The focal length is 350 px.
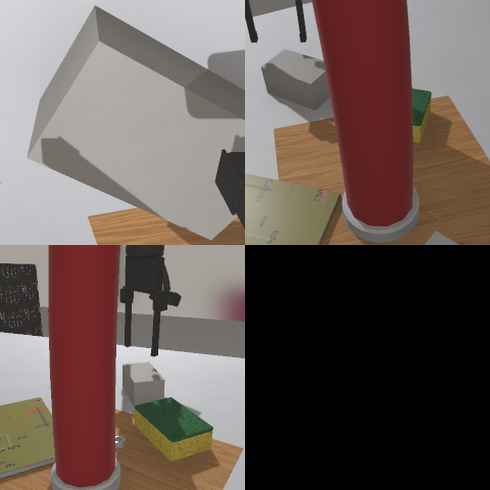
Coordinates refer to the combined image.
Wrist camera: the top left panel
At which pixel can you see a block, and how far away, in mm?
(151, 125), 143 mm

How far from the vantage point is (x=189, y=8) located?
17.1 cm

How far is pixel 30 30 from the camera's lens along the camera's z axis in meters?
0.168

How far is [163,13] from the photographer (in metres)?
0.171

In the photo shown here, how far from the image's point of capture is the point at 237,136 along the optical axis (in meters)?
0.149

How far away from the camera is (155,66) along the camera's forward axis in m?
0.136

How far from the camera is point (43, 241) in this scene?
0.814 feet

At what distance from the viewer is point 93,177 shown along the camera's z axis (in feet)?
0.507

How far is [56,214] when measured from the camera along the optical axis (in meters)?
0.236
